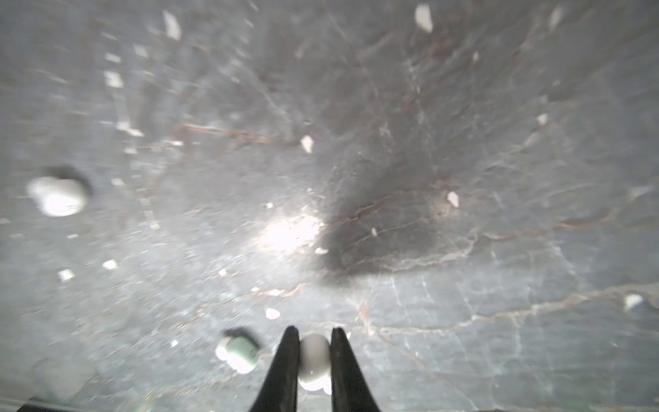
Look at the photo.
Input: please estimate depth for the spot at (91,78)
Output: around 9.8 cm
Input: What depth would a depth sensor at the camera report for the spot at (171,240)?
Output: around 13.0 cm
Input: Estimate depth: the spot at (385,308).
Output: around 11.7 cm
